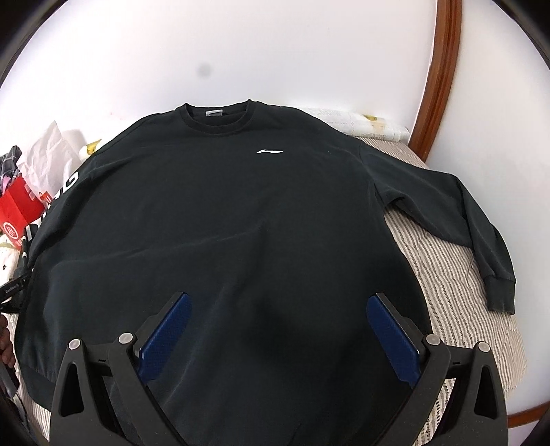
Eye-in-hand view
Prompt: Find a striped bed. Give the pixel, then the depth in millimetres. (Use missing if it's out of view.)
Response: (447, 274), 202 mm

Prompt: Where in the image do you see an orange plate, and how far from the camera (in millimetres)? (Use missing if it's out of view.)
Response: missing

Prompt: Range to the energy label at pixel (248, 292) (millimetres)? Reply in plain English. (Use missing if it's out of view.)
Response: missing

